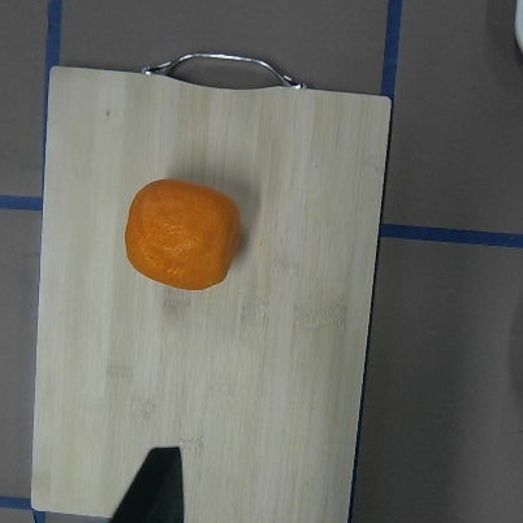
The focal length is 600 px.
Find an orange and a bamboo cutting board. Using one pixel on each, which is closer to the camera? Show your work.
Orange: pixel (184, 228), depth ≈ 36.9 cm
Bamboo cutting board: pixel (241, 371), depth ≈ 44.9 cm
Comparison: 36.9 < 44.9
Closer: orange
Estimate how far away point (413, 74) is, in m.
0.432
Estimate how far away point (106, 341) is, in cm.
44.9
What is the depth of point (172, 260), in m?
0.372
